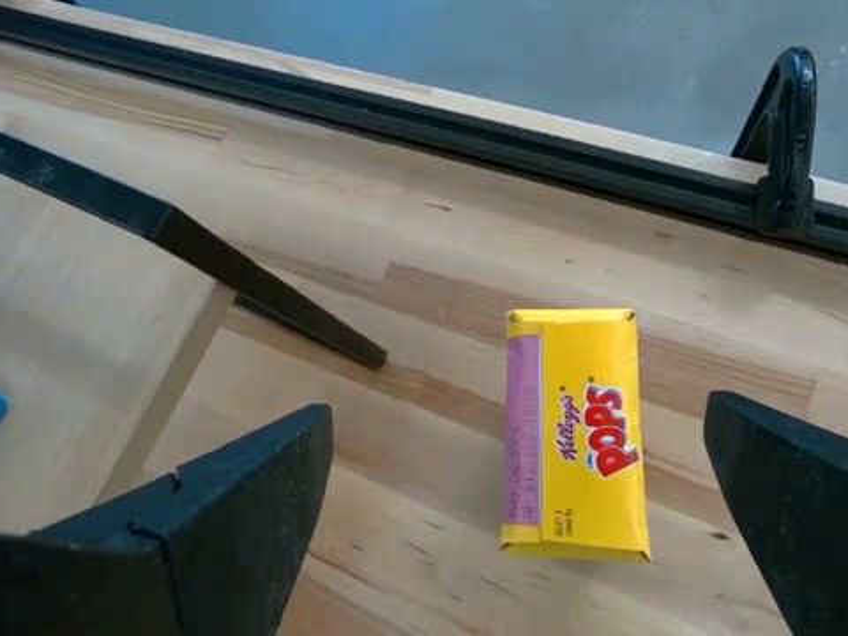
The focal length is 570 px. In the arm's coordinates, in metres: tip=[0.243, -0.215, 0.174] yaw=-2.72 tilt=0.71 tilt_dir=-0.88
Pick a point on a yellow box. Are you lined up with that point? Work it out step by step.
Yellow box: at (575, 433)
Spot straight below the gripper: (545, 447)
Gap right in the picture ≈ 0.008 m
Gap up in the picture ≈ 0.004 m
Picture right, in the arm's axes = (cos(yaw), sin(yaw)) = (cos(-2.72), sin(-2.72)) = (-0.912, -0.409)
Picture up, in the arm's axes = (-sin(yaw), cos(yaw)) = (0.409, -0.912)
Move = gap right × picture right + gap up × picture up = 0.008 × (-0.912, -0.409) + 0.004 × (0.409, -0.912) = (-0.006, -0.007) m
Target = tip + move = (0.243, -0.215) + (-0.006, -0.007) = (0.237, -0.222) m
Distance to move = √((-0.006)² + (-0.007)²) = 0.009 m
Lined up (within 0.02 m)? 0.009 < 0.02, so yes
